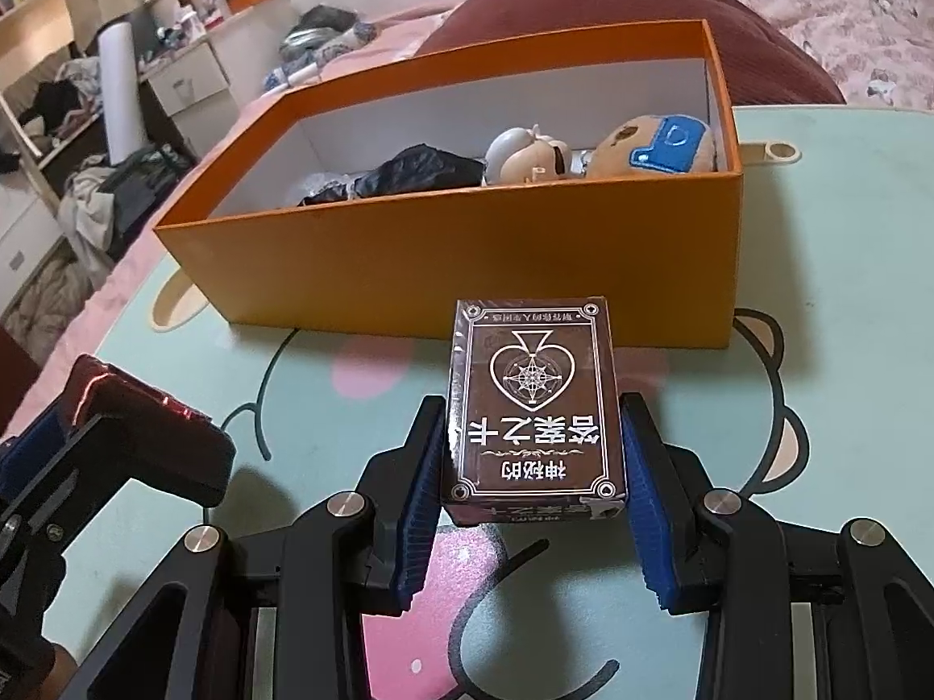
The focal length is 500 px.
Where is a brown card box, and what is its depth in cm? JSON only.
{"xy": [533, 425], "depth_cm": 10.7}
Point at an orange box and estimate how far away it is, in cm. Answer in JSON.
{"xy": [650, 244], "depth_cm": 12.5}
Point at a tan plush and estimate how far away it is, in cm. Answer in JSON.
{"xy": [637, 134], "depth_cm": 19.2}
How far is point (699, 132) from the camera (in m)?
0.189
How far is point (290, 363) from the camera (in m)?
0.193
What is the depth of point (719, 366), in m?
0.149
